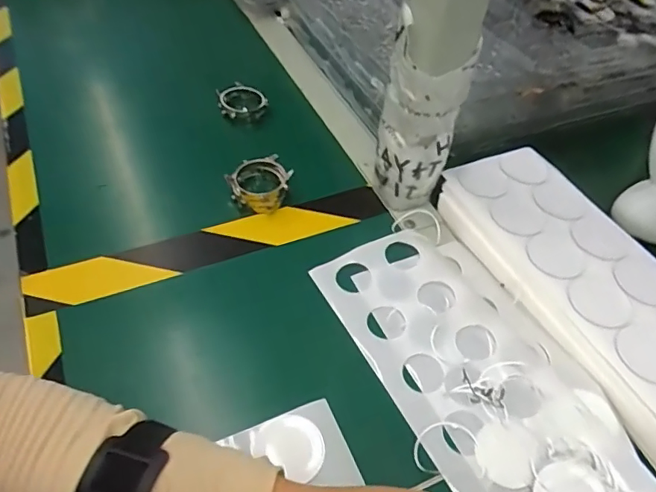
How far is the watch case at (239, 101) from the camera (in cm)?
53.9
